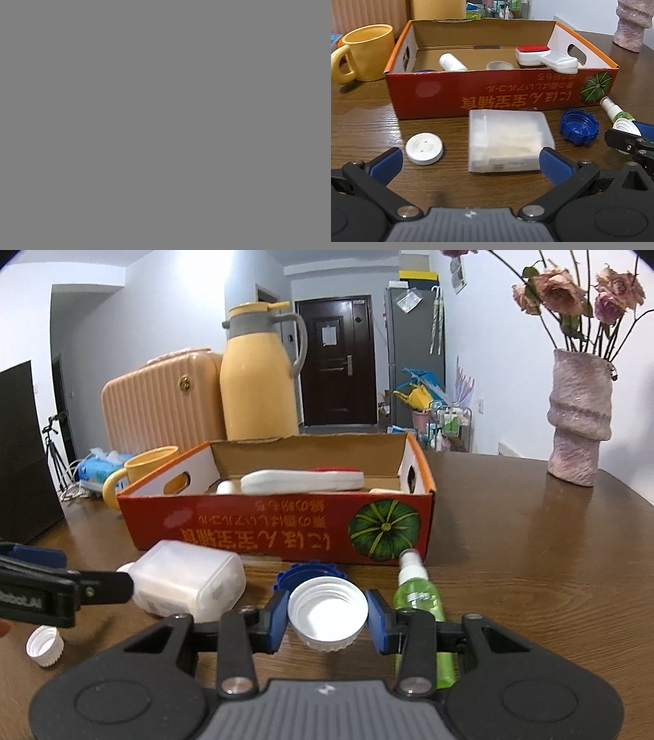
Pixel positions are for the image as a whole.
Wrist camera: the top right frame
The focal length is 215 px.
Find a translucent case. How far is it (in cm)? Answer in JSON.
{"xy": [508, 140], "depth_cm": 19.7}
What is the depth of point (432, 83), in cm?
24.1
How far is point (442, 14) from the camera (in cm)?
46.3
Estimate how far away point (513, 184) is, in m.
0.200
